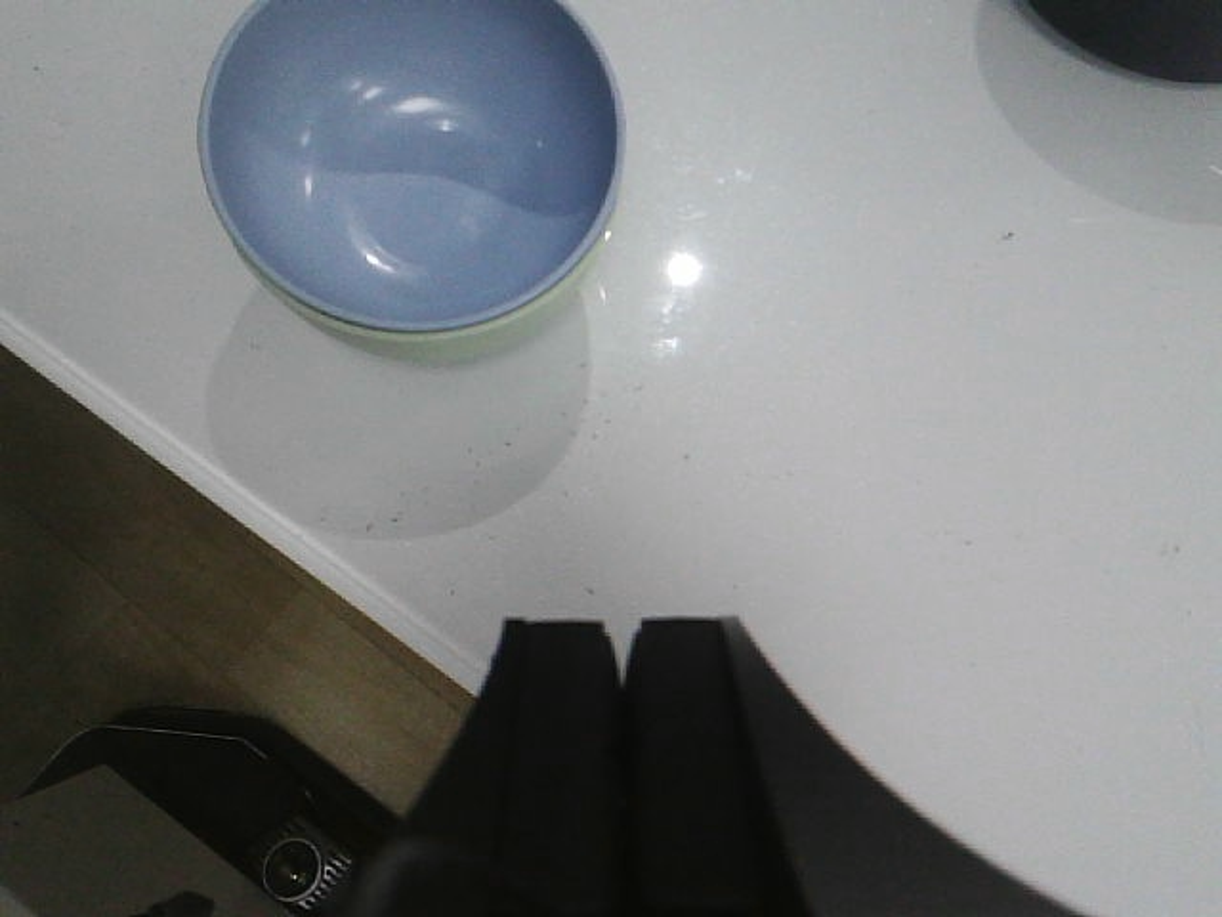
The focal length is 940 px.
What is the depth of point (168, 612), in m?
1.036
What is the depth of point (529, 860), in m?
0.074
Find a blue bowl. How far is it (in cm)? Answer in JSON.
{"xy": [413, 157], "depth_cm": 35.9}
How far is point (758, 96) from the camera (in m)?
0.415
